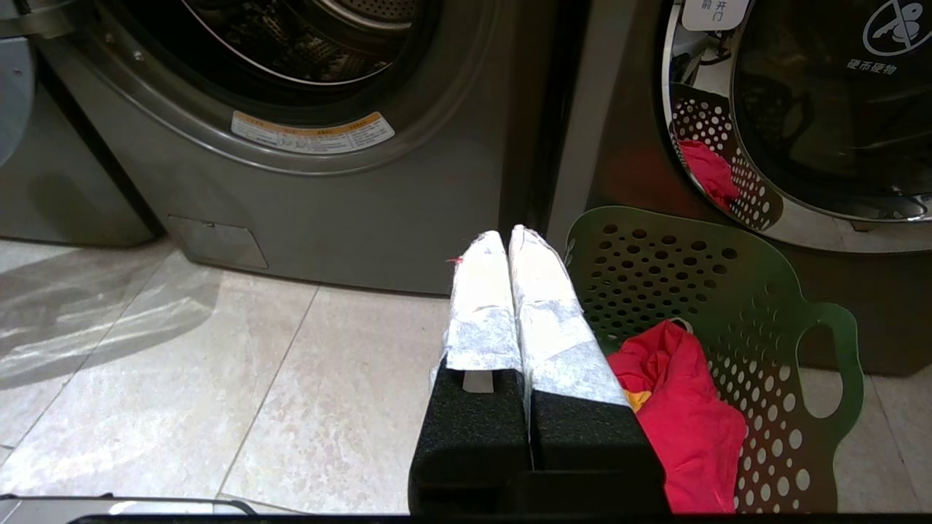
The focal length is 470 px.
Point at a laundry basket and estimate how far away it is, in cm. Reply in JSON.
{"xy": [764, 291], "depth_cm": 62.5}
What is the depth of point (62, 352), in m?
0.85
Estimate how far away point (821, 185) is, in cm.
56.6
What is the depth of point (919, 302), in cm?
67.6
